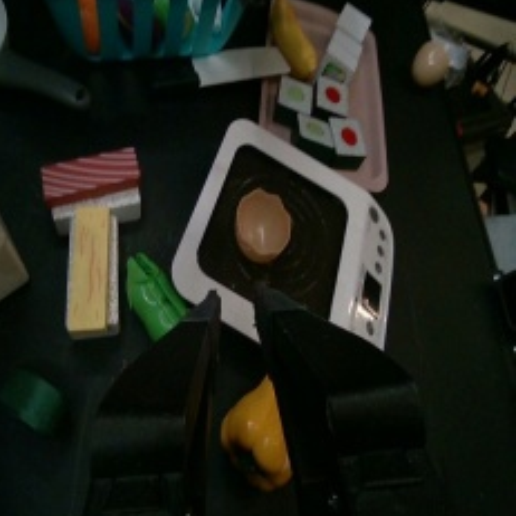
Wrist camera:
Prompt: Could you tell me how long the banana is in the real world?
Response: around 3.6 inches

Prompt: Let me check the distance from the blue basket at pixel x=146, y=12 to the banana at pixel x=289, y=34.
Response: around 6.7 inches

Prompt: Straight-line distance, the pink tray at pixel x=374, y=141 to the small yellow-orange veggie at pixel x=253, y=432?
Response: around 11.6 inches

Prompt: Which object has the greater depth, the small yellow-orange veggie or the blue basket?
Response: the blue basket

